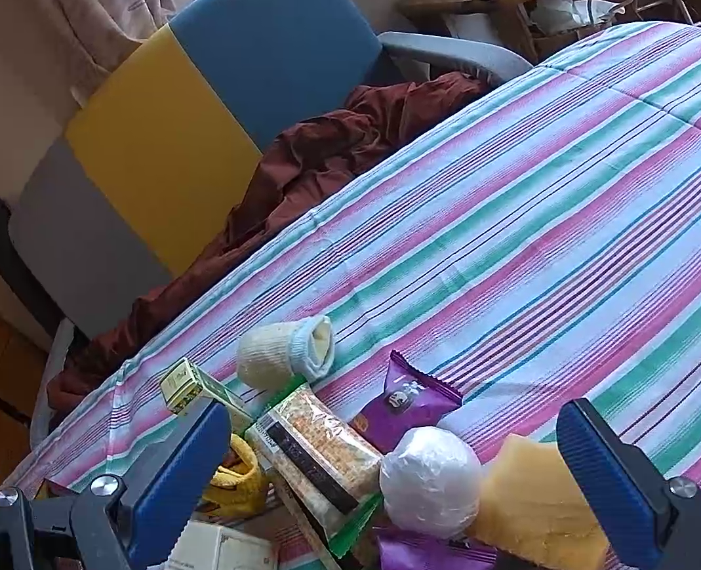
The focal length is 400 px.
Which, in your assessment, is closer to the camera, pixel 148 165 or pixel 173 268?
pixel 148 165

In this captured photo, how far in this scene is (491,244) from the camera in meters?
0.283

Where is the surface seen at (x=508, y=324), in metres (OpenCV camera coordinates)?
(0.098, 0.025, 0.236)

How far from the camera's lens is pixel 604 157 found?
0.269 metres

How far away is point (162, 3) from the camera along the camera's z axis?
81.6 centimetres

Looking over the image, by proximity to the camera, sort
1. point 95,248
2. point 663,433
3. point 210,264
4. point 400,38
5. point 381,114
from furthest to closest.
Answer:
point 95,248
point 400,38
point 381,114
point 210,264
point 663,433

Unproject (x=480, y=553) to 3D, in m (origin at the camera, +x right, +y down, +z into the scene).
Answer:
(0.050, 0.110, 0.132)

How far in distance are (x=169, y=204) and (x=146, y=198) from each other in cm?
6.4

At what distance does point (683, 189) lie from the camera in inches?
8.24

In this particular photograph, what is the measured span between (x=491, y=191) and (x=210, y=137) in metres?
0.741

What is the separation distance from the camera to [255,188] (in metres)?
0.587

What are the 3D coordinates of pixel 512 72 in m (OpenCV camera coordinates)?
(0.224, -0.305, 0.484)

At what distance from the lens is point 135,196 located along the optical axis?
87.7 centimetres

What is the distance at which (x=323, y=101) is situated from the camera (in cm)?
85.5

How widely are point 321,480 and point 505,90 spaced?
0.437 metres

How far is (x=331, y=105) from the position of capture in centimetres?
86.3

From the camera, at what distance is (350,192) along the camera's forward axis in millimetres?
433

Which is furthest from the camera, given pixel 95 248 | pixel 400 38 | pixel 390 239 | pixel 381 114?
pixel 95 248

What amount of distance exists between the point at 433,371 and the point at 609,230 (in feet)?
0.507

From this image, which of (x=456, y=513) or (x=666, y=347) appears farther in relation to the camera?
(x=666, y=347)

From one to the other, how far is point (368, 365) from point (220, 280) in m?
0.278

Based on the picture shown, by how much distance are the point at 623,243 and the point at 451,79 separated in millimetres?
429

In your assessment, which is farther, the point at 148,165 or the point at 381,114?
the point at 148,165
